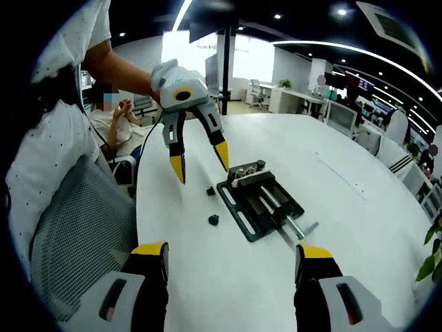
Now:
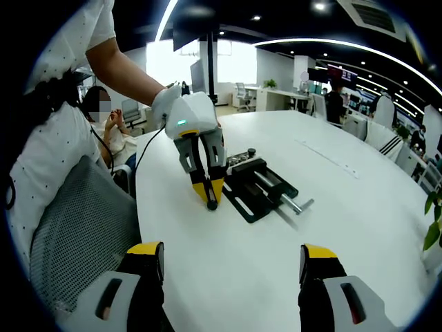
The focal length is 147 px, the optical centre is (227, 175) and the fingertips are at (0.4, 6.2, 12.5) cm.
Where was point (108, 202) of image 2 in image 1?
[106, 205]
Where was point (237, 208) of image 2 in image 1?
[238, 224]
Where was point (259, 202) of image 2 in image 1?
[262, 221]
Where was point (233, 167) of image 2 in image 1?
[240, 179]
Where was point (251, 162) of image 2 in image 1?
[258, 175]
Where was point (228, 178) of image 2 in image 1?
[233, 190]
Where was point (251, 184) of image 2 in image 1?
[255, 197]
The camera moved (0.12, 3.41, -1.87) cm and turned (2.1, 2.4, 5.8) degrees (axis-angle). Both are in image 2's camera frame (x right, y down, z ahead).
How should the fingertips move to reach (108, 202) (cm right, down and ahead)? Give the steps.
Same point in image 1: (106, 205)
Lens distortion: too large to triangulate
Estimated depth ~ 21.5 cm
Right of the camera ~ -23.2 cm
Down from the camera ~ 5.3 cm
From the fingertips = (right, down, depth) - fingertips = (-23.2, 5.3, 21.5) - (0.4, 6.2, 12.5) = (-23.6, -0.9, 9.0) cm
Between the fingers? no
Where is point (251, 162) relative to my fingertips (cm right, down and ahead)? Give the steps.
Same point in image 1: (258, 175)
Lens distortion: small
Corrected for the turn = (258, 175) rotated by (-2.1, -2.4, -5.8) degrees = (252, 178)
Parallax in y = 178 - 162 = 16 px
Pixels from centre = 178 - 175 = 3 px
Depth = (focal length * move down - pixels from centre * move ahead) / parallax = (147 * 3.41 - 3 * (-1.87)) / 16 = (501.27 - (-5.61)) / 16 = 506.88 / 16 = 31.7 cm
Right of the camera = (x - centre x) * depth / focal length = (251 - 227) * 31.7 / 147 = 5.2 cm
Down from the camera = (y - centre y) * depth / focal length = (162 - 175) * 31.7 / 147 = -2.8 cm
From the fingertips = (right, down, depth) - fingertips = (5.2, -2.8, 31.7) - (0.4, 6.2, 12.5) = (4.8, -9.0, 19.2) cm
Between the fingers? no
